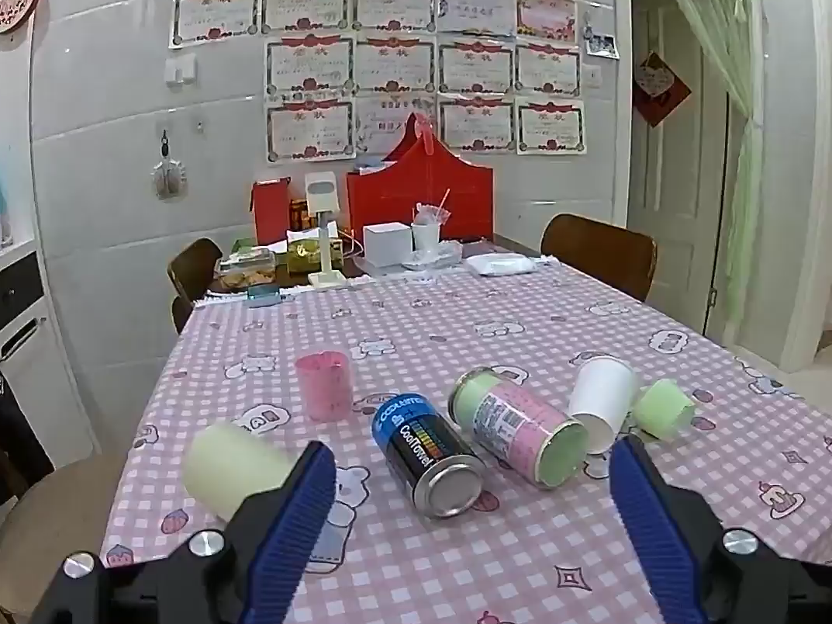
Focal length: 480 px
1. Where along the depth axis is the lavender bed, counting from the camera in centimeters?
I don't see the lavender bed anywhere in the frame.
2. Find a light green cup. Give the pixel, then the depth in centimeters.
(x=664, y=407), 44.8 centimetres
3. Locate a white paper cup and estimate the distance from the camera (centimeters).
(x=602, y=400), 44.7 centimetres
4. Is there a pink cup in view? (yes/no)
yes
